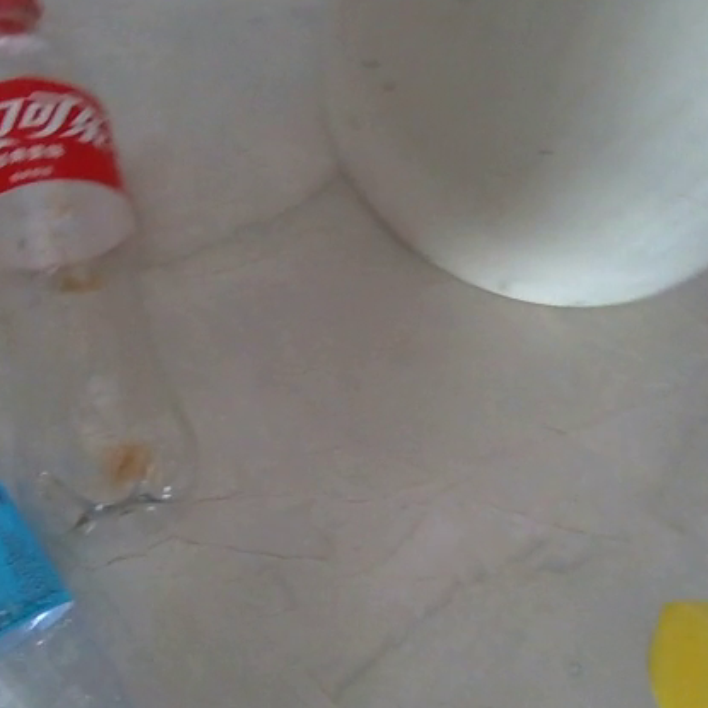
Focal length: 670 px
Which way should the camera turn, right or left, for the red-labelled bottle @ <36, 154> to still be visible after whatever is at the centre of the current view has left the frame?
left
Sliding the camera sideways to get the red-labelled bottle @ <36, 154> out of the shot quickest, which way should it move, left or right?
right
